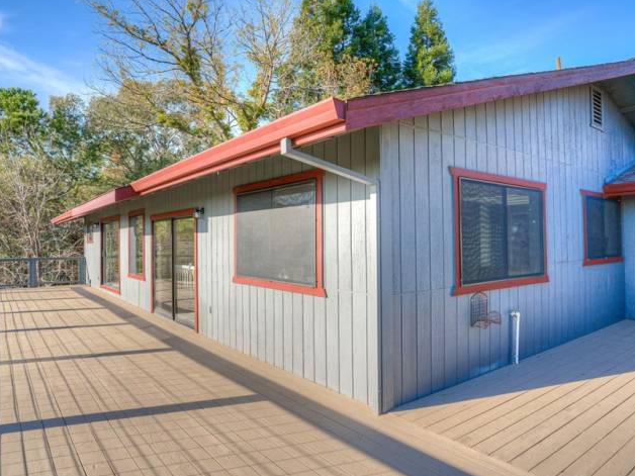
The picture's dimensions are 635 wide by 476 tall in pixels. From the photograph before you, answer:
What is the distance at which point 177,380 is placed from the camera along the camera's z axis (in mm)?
3889

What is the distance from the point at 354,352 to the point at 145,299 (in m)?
5.77

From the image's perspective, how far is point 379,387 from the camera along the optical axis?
2.98 m

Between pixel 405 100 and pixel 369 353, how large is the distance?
6.11ft

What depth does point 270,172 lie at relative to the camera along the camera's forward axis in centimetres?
425

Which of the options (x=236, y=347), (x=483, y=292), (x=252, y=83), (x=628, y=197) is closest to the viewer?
(x=483, y=292)

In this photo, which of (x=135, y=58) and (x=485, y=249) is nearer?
(x=485, y=249)

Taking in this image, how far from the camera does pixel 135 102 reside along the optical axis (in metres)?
12.6

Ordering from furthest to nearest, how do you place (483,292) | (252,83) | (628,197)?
(252,83) > (628,197) > (483,292)

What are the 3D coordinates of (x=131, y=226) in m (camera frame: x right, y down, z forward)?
(-3.85, -0.23, 8.62)

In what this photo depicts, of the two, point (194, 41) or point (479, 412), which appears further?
point (194, 41)

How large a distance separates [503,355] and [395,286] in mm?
1841

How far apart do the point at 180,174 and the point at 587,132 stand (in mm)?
5691

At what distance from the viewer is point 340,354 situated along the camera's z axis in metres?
3.40

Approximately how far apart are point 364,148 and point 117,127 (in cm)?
1522

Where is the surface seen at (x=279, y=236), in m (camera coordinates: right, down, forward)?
(-0.38, -0.01, 4.13)

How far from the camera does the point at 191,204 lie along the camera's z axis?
6104 millimetres

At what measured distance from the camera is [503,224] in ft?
13.6

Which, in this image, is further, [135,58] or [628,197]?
[135,58]

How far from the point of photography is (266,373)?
4.05 meters

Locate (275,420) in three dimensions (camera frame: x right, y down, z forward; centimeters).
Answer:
(-30, 132, 293)

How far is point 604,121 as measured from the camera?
6214 millimetres

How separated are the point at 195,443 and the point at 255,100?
11449 millimetres
